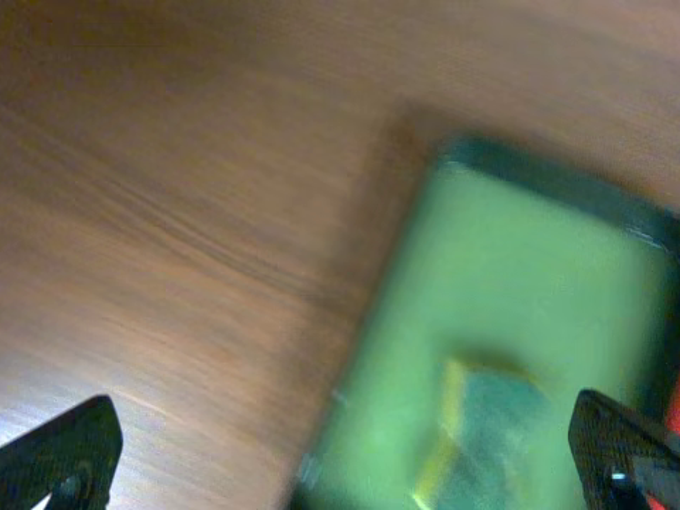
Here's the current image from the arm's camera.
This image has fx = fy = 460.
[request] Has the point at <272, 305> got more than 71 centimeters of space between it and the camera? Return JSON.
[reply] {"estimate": false}
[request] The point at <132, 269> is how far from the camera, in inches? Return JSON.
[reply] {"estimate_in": 13.0}
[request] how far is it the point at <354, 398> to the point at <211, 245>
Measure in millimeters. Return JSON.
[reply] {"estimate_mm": 146}
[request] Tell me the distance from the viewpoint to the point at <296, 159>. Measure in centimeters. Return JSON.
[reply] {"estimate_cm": 33.8}
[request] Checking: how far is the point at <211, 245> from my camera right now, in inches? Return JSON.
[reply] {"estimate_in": 13.0}
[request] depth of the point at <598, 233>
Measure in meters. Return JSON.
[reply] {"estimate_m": 0.309}
